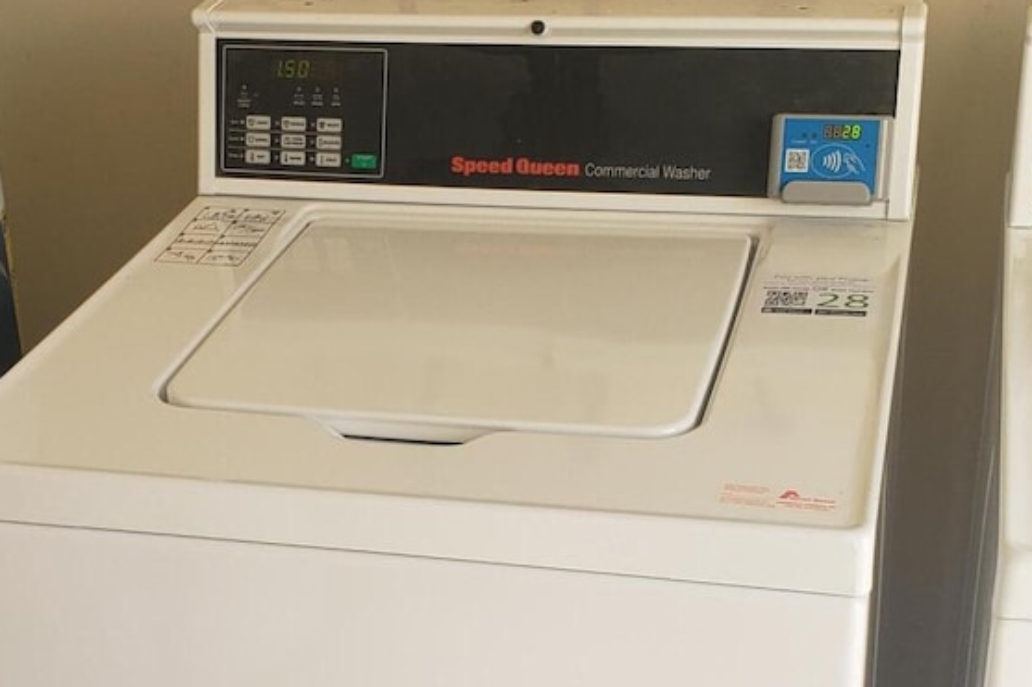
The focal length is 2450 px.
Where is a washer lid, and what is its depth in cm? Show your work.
Location: (478, 328)
Edges: (176, 373), (732, 313)
Span in pixels = sqrt((732 - 176)**2 + (373 - 313)**2) = 559 px
True span ~ 42.0 cm
Depth = focal length * true span / span in pixels = 2450 * 42.0 / 559 = 184.1 cm
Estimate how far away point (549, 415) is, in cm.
170.1
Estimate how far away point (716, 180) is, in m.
2.043
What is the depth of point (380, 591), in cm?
164.6
